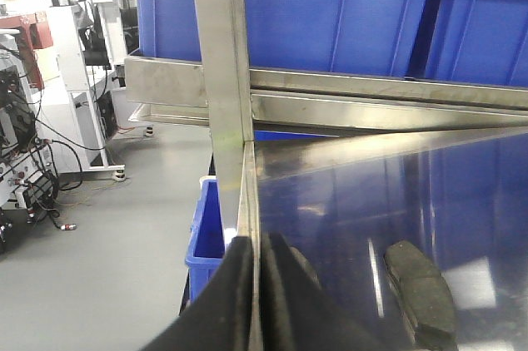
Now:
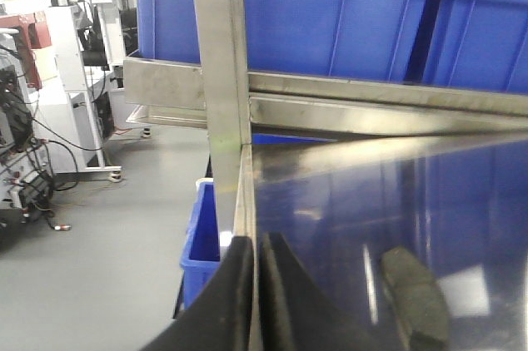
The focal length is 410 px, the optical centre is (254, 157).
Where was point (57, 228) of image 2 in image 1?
[62, 227]
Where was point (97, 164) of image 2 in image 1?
[101, 163]
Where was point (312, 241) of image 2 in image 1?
[316, 237]
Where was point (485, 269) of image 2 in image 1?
[490, 262]
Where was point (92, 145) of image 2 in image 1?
[96, 144]
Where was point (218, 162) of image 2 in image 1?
[221, 160]
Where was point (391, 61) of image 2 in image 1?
[393, 56]
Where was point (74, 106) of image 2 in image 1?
[77, 105]
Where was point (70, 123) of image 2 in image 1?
[73, 123]
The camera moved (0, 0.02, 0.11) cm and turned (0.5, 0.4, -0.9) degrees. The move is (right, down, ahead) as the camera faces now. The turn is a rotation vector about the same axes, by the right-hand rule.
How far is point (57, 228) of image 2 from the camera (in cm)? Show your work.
Match in image 1: (62, 227)
Lens distortion: small
Corrected for the turn = (62, 227) rotated by (-0.5, -0.4, 0.9) degrees = (57, 228)
Parallax in x = 57 - 57 = 0 px, too small to triangulate
Depth by eye: about 190.0 cm
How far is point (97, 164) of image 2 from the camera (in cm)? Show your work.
Match in image 1: (101, 163)
Lens distortion: small
Corrected for the turn = (101, 163) rotated by (-0.5, -0.4, 0.9) degrees = (98, 164)
Parallax in x = 98 - 97 = 1 px, too small to triangulate
Depth by eye: about 236.7 cm
